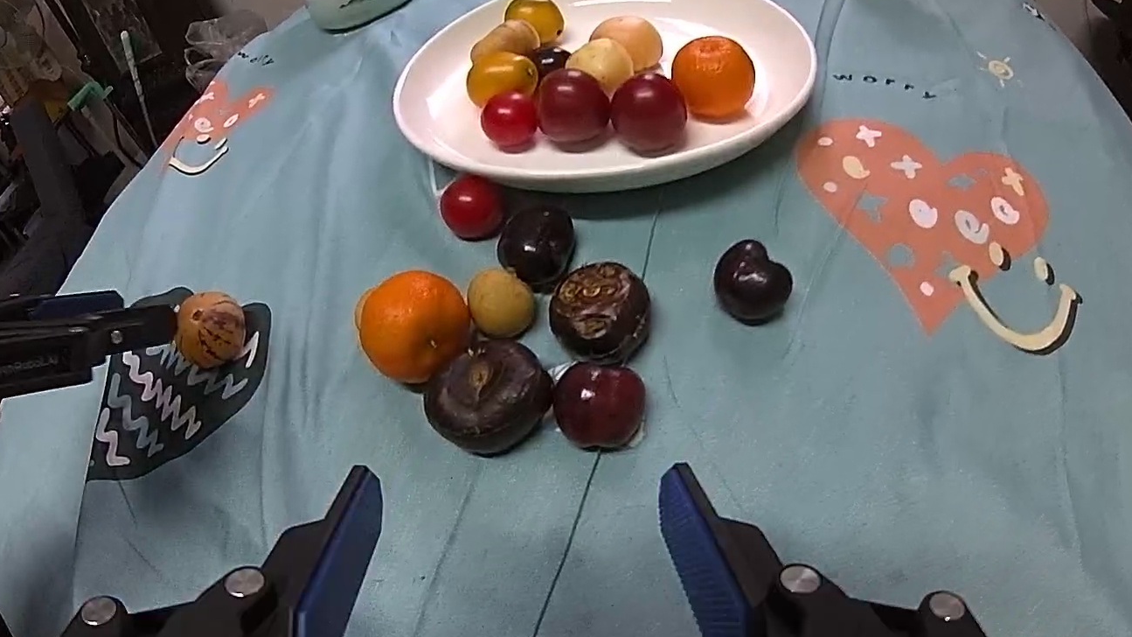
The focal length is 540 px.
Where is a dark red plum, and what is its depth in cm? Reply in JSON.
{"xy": [599, 403], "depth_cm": 17.9}
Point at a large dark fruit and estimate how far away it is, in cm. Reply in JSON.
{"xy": [488, 395], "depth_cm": 19.1}
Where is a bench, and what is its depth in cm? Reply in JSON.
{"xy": [925, 423], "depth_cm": 16.0}
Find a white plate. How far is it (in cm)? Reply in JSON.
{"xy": [776, 56], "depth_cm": 26.7}
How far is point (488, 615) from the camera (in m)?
0.17
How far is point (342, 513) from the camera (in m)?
0.10
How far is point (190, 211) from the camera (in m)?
0.35
